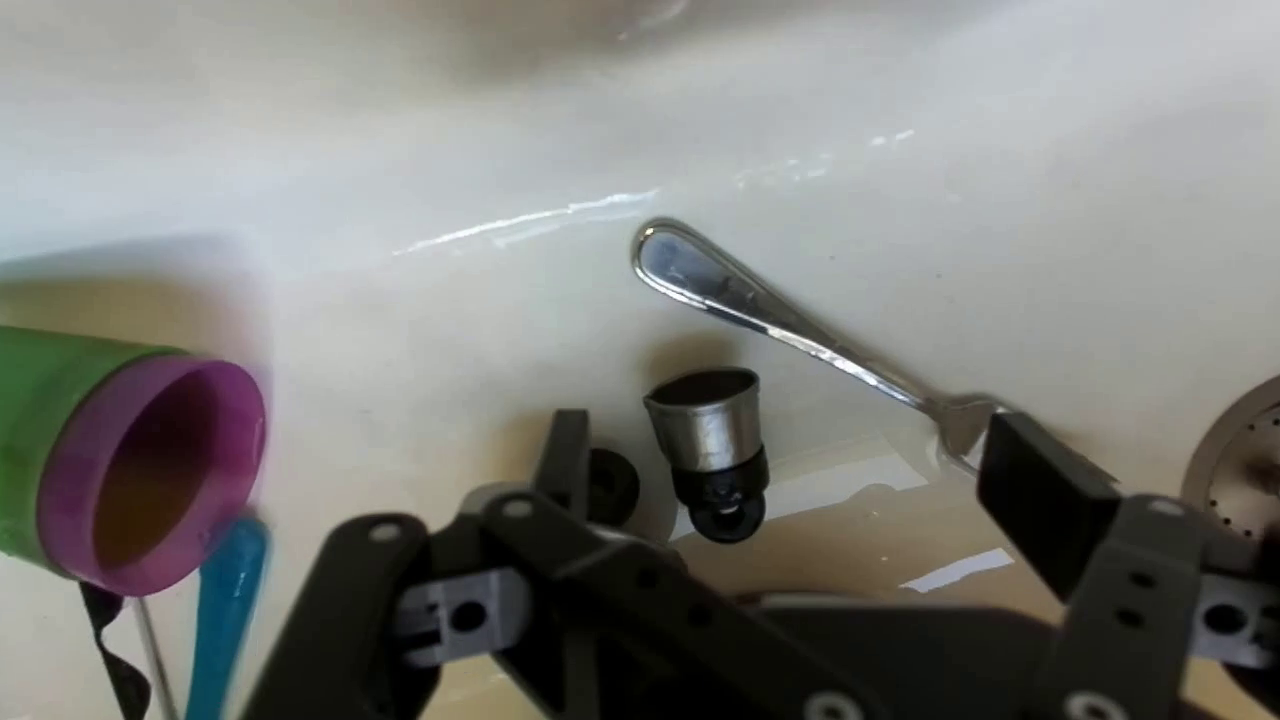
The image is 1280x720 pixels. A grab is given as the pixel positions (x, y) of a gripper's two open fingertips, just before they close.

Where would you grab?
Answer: [[630, 463], [787, 444]]

